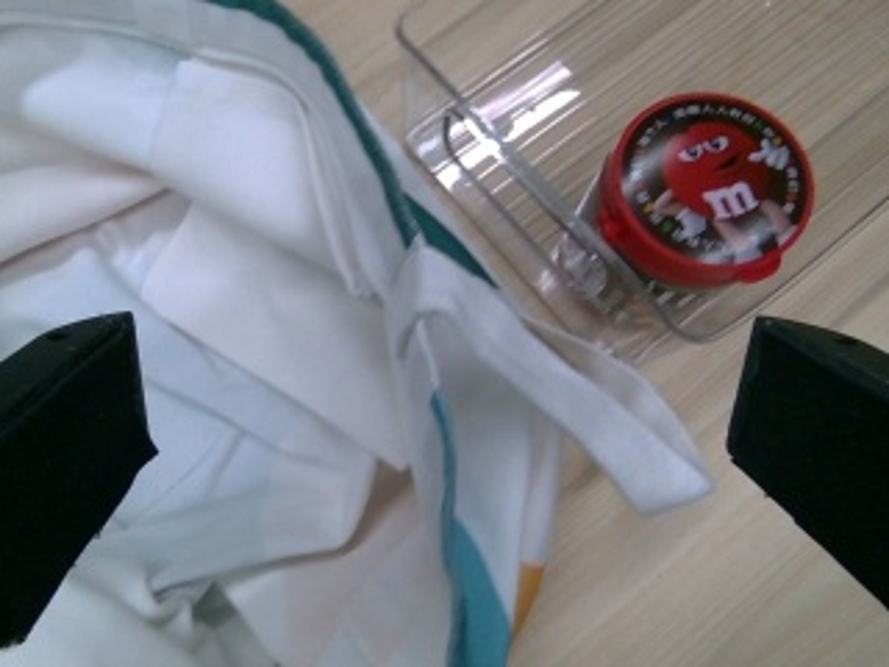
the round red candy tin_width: 0.062 m
